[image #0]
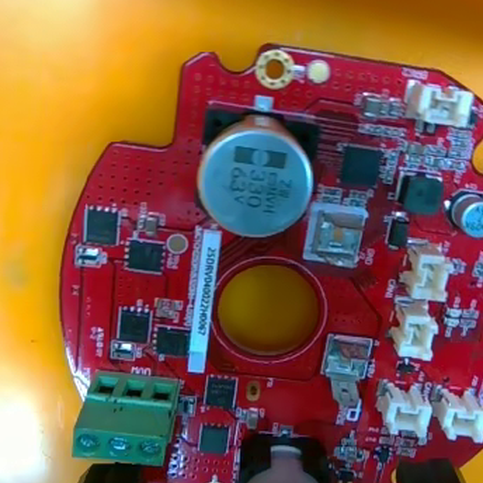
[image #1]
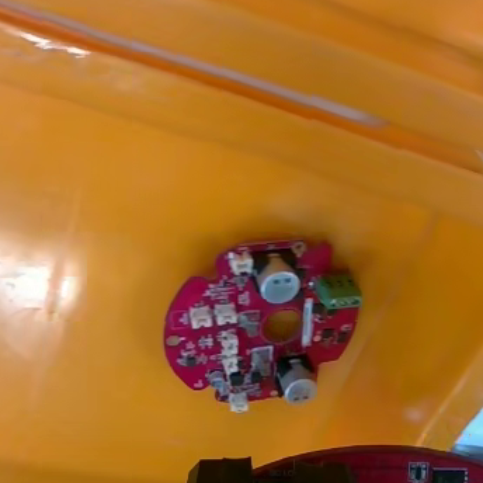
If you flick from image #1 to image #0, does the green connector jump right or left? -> left
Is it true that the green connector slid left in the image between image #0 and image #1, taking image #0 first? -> no
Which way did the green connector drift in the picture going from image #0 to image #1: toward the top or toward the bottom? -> toward the top
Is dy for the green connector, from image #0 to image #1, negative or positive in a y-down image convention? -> negative
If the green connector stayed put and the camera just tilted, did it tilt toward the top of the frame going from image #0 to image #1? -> no
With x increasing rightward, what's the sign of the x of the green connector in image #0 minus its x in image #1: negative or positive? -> negative
